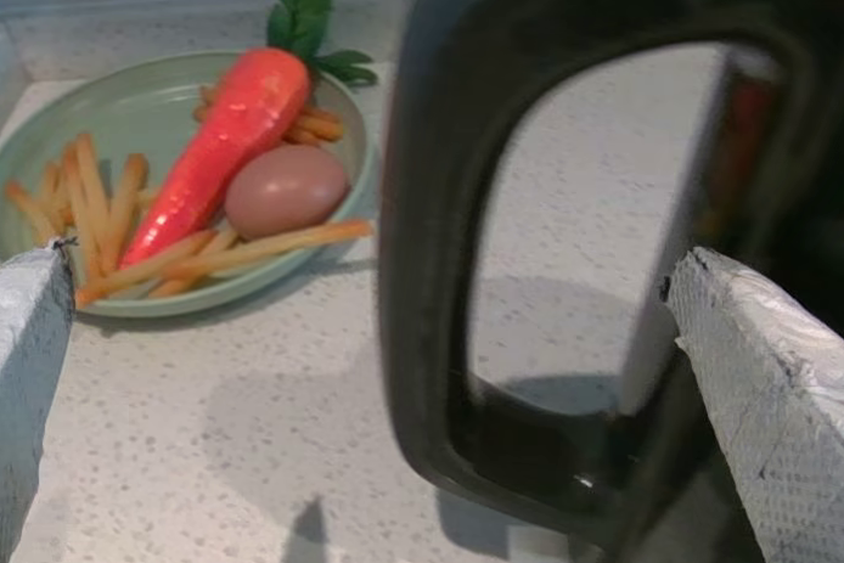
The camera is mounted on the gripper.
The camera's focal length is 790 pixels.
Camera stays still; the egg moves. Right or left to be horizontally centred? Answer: right
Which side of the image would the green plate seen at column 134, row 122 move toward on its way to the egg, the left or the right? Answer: right
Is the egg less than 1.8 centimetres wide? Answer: no
